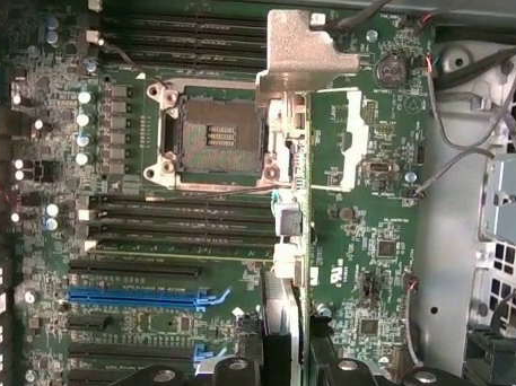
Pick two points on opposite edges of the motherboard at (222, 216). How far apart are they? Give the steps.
Actual size ≈ 28.5 cm
Edge pixels: (8, 205), (416, 226)
Size in the image = √((416 - 8)² + (226 - 205)²) = 409 px
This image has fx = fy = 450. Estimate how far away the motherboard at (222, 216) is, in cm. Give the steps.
Depth = focal length × actual size / size in the image = 450 × 28.5 / 409 = 31.4 cm
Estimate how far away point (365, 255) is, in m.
0.318
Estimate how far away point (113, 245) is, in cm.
30.0
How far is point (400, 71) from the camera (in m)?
0.302
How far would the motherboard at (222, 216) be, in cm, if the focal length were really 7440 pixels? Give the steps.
Depth = focal length × actual size / size in the image = 7440 × 28.5 / 409 = 518.4 cm
